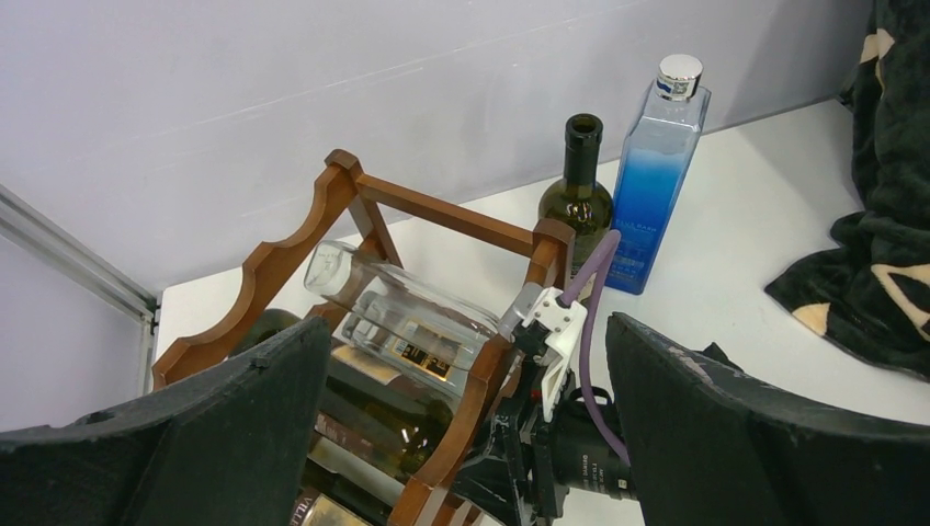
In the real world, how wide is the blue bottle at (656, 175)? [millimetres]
About 61 mm

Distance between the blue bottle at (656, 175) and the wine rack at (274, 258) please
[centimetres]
About 34.6 cm

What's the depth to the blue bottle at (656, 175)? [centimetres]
About 44.2 cm

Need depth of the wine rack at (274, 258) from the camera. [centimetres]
About 38.5 cm

